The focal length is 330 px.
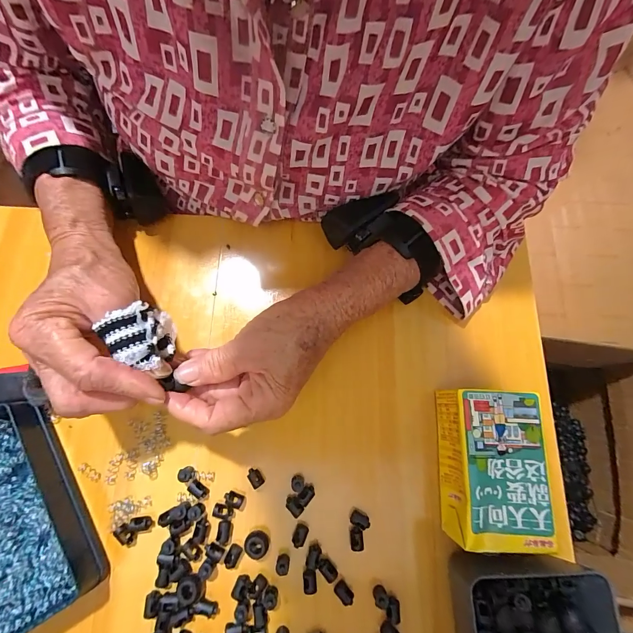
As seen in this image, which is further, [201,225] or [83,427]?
[201,225]

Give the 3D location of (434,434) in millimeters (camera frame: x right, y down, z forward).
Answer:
(98, 98, 272)

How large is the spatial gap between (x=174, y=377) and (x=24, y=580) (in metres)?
0.18

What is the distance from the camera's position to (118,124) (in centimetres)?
25.6

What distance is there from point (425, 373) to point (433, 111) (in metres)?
0.20

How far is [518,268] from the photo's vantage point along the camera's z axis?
311 millimetres

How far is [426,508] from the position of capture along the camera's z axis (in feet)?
0.85

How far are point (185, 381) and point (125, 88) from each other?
0.20m

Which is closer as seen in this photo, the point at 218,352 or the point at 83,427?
the point at 218,352

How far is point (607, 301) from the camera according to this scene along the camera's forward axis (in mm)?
940

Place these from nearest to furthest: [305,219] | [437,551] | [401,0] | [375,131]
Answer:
[401,0] → [375,131] → [437,551] → [305,219]

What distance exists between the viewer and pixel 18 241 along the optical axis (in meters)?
0.31

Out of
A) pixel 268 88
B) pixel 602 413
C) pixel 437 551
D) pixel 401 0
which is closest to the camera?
pixel 401 0

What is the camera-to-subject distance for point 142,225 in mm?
307

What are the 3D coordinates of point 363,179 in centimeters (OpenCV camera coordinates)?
(3.7, -10.9, 26.0)

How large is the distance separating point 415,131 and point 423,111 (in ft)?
0.04

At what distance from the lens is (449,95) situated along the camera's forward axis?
0.660 feet

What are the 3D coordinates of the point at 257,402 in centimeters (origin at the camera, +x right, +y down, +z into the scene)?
(-3.8, 5.7, 21.4)

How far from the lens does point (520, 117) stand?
216 mm

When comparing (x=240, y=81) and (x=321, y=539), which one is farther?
(x=321, y=539)

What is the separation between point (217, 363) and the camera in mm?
220

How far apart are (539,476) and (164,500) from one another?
27.7cm

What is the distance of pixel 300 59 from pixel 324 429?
0.855 feet
